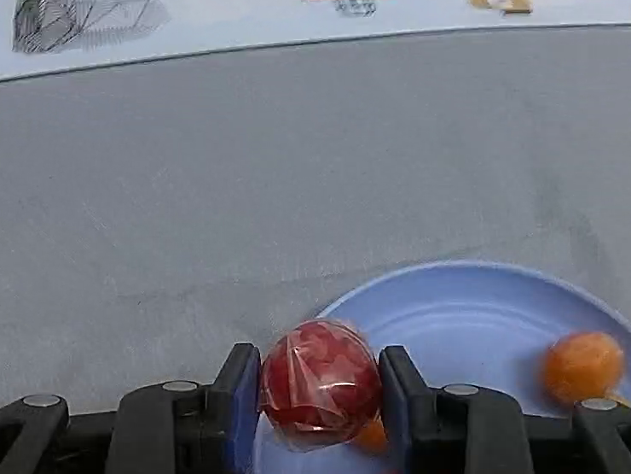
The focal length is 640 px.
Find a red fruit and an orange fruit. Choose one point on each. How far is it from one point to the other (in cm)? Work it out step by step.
Red fruit: pixel (321, 377), depth ≈ 13.5 cm
Orange fruit: pixel (586, 365), depth ≈ 26.2 cm
Offset across the image ≈ 12.3 cm
Depth offset = 26.2 - 13.5 = 12.7 cm
Distance = √(offset across the image² + depth offset²) = √(12.3² + 12.7²) = 17.7 cm
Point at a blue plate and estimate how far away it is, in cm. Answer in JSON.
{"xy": [467, 319], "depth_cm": 30.1}
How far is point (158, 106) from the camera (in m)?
0.403
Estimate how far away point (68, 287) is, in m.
0.304
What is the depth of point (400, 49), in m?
0.469
